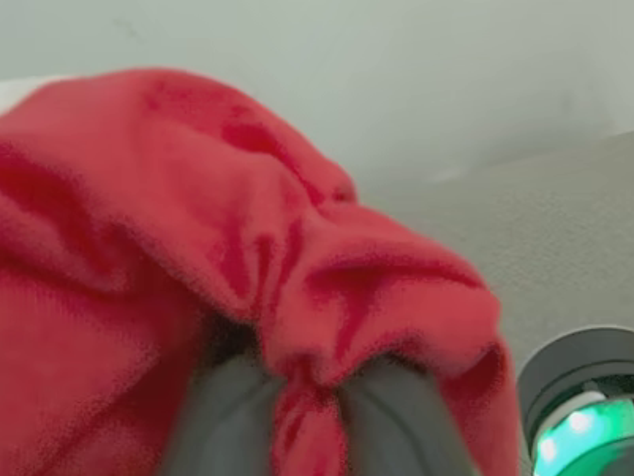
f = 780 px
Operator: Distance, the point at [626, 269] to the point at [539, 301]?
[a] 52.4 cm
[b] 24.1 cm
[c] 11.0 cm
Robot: c
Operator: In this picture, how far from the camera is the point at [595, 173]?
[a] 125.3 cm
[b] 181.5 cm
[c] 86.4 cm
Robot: c
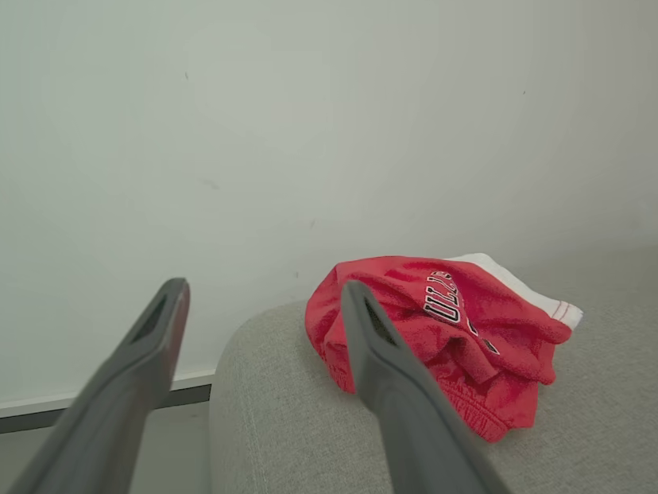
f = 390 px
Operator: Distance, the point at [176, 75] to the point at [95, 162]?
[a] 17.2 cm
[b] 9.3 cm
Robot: a
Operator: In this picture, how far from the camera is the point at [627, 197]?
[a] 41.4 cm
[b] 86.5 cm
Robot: b
